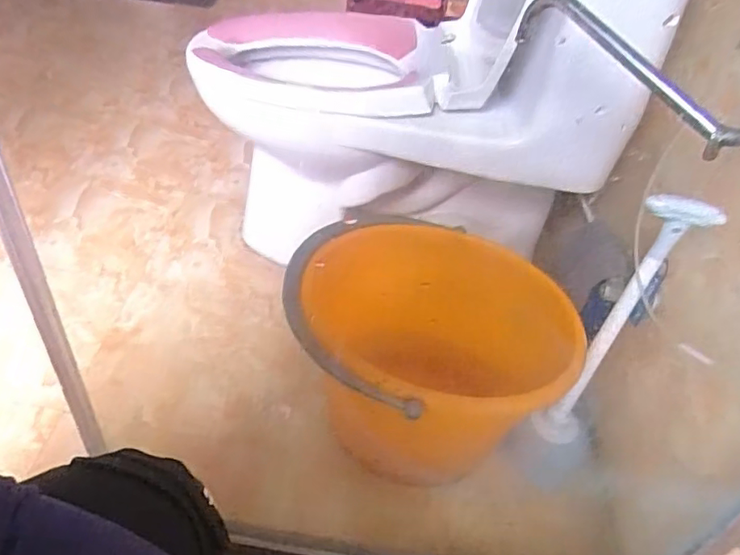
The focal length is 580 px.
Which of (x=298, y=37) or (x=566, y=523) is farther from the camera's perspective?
(x=298, y=37)

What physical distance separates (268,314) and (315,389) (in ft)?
0.642

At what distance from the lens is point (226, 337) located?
3.286 feet

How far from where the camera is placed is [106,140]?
1.392m

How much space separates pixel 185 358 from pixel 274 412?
0.624ft

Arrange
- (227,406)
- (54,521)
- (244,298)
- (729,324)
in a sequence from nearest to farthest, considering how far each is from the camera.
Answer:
(54,521) < (729,324) < (227,406) < (244,298)

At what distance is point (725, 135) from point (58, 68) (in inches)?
63.46

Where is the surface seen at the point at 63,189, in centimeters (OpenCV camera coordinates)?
(-68.9, -19.7, 126.5)

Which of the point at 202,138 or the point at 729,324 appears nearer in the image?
the point at 729,324

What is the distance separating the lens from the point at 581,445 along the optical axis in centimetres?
84.7

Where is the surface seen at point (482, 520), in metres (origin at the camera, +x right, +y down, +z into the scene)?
(0.154, 0.337, 0.815)

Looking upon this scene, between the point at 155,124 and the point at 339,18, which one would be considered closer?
the point at 339,18

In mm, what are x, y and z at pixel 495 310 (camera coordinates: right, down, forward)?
(185, 50, 873)

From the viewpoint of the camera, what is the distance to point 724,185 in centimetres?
68.7

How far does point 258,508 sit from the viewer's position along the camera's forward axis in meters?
0.846

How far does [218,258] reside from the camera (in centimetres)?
113.0

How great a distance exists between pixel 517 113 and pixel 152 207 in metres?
0.764

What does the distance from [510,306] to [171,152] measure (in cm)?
92.0

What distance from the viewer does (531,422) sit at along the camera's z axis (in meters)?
0.881

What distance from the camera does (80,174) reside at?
1.311 m

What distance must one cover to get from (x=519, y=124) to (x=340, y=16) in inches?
17.96

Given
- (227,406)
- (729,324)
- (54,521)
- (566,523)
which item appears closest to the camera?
(54,521)

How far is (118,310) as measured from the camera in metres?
1.002
